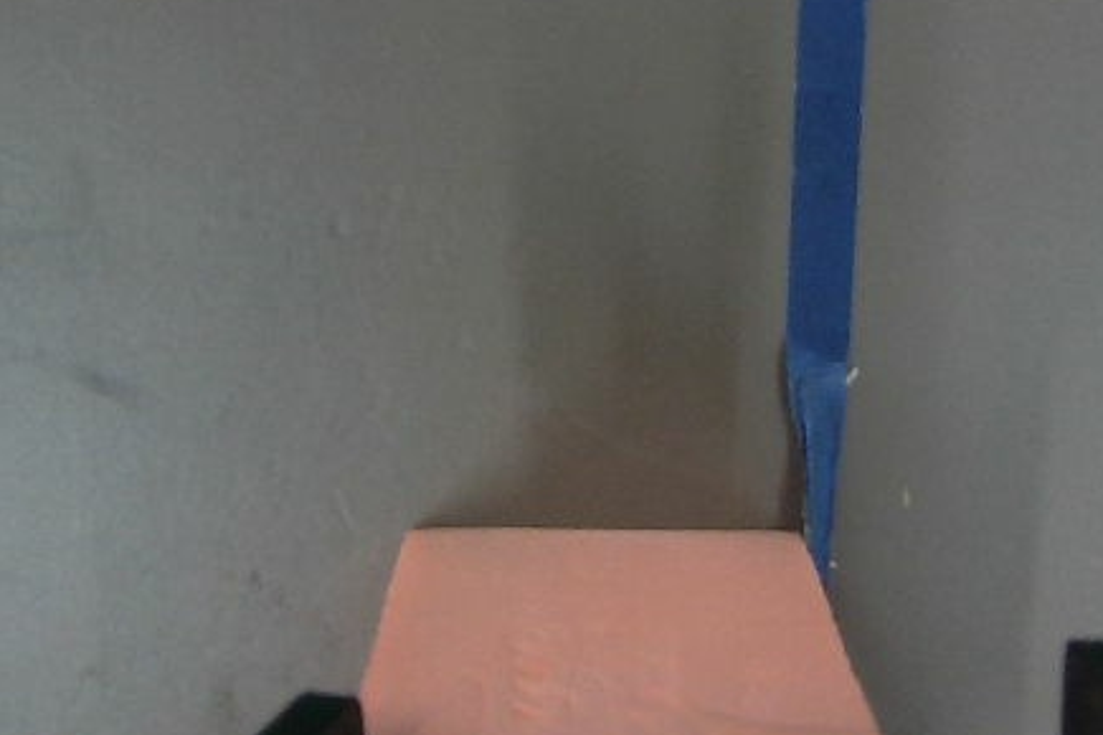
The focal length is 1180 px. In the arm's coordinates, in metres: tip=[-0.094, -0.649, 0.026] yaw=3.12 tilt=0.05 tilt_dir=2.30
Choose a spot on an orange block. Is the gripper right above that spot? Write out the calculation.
Orange block: at (630, 688)
Spot straight below the gripper: (696, 674)
Gap right in the image ≈ -0.010 m
Gap up in the image ≈ 0.010 m
Image right, in the arm's axes = (cos(yaw), sin(yaw)) = (cos(3.12), sin(3.12)) = (-1.000, 0.022)
Image up, in the arm's axes = (-sin(yaw), cos(yaw)) = (-0.022, -1.000)
Move = gap right × image right + gap up × image up = -0.010 × (-1.000, 0.022) + 0.010 × (-0.022, -1.000) = (0.010, -0.010) m
New position = tip + move = (-0.094, -0.649) + (0.010, -0.010) = (-0.084, -0.659) m
Distance to move = √(0.010² + (-0.010)²) = 0.014 m
Lined up (within 0.02 m)? 0.014 < 0.02, so yes
